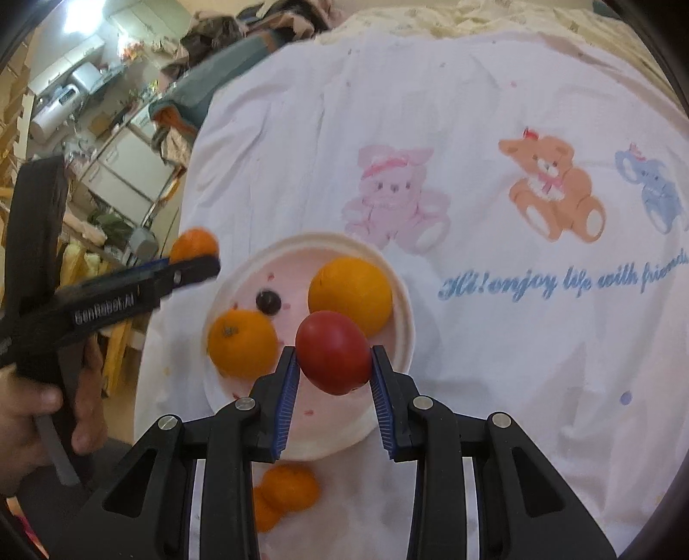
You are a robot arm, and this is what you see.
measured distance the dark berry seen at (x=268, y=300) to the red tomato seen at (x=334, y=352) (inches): 6.1
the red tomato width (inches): 1.2
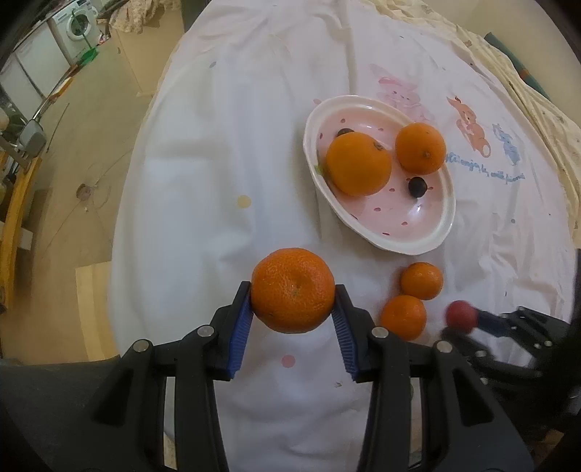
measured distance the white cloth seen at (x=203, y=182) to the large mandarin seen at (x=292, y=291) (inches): 4.8
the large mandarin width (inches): 1.6
